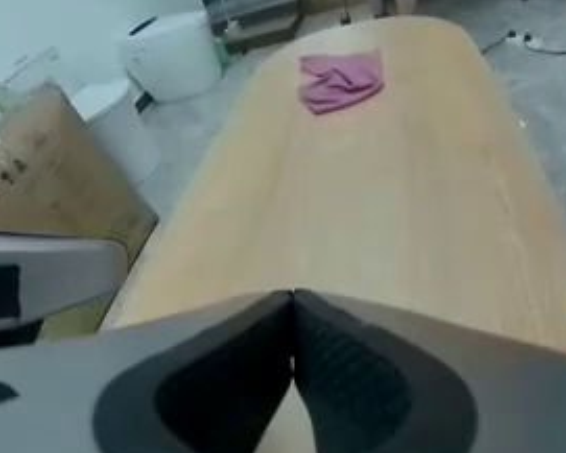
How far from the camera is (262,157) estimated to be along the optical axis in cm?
47.6

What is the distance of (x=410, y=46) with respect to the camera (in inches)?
21.04

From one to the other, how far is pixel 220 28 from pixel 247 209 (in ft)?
7.769

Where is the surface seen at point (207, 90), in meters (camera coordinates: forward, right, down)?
(1.820, -0.484, -0.835)

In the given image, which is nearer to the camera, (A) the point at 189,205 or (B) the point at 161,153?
(A) the point at 189,205

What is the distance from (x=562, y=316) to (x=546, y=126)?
0.936m

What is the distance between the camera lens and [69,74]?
4.154 feet

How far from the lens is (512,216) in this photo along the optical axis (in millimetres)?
284

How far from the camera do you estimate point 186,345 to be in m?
0.082

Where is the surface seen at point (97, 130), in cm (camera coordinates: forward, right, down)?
(109.0, -73.2, -34.2)

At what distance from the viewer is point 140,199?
1090 mm

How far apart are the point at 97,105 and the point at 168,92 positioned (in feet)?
2.622

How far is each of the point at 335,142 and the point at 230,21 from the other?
86.84 inches

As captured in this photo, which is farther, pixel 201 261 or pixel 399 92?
pixel 399 92

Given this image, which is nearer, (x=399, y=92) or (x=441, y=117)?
(x=441, y=117)

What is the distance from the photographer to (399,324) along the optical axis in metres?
0.089

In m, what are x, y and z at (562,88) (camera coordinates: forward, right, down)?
(0.844, 1.041, -0.443)

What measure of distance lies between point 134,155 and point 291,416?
1322 millimetres

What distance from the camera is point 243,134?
21.05 inches

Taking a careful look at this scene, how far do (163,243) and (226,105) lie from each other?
136.7 centimetres

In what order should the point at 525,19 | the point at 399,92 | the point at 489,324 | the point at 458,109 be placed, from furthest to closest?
the point at 525,19 > the point at 399,92 > the point at 458,109 > the point at 489,324

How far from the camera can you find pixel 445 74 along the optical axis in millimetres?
447

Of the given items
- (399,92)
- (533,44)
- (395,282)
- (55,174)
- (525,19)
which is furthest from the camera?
(525,19)
